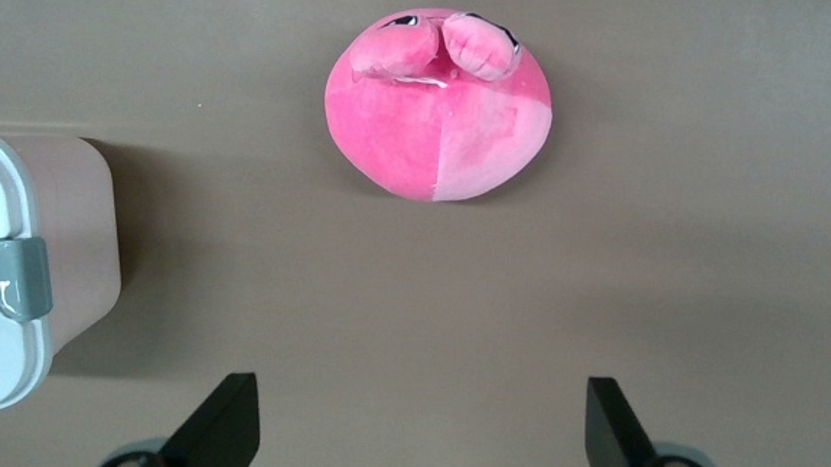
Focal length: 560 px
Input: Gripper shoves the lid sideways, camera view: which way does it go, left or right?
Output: left
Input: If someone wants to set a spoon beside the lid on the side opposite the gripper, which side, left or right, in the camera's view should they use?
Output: left
